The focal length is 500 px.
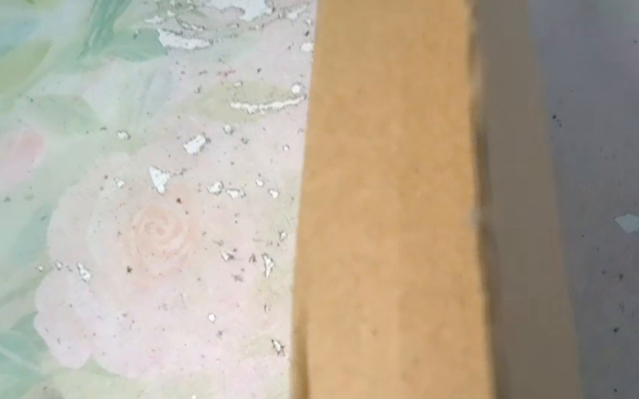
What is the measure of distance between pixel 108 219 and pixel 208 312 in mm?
75

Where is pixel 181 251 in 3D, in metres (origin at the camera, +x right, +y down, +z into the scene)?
(-0.064, 0.026, 0.272)

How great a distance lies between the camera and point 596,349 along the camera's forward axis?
0.637 ft

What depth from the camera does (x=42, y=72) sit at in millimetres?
343

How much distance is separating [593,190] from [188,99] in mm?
221

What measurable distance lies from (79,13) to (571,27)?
289 millimetres

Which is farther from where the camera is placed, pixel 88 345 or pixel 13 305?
pixel 13 305

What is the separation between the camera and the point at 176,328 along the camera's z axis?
10.11 inches

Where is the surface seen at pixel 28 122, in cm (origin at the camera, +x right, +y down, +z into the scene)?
(-15.2, -3.7, 33.1)

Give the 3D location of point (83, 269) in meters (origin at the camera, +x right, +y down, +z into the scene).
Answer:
(-0.111, 0.034, 0.284)

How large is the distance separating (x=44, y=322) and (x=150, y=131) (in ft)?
0.34

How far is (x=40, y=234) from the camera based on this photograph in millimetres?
299

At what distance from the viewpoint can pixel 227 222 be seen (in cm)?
27.1

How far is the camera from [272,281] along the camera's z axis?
25.1 centimetres

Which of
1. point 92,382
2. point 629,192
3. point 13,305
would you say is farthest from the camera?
point 13,305

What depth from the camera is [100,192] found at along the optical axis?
0.981ft

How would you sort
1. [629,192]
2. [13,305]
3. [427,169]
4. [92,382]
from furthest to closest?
[13,305] → [92,382] → [629,192] → [427,169]

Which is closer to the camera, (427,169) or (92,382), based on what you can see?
(427,169)

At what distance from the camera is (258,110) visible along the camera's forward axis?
0.956ft

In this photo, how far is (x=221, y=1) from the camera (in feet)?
1.08

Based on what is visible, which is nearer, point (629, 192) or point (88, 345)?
point (629, 192)

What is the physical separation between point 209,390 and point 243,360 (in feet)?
0.06

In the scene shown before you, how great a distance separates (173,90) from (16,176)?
9.1 centimetres
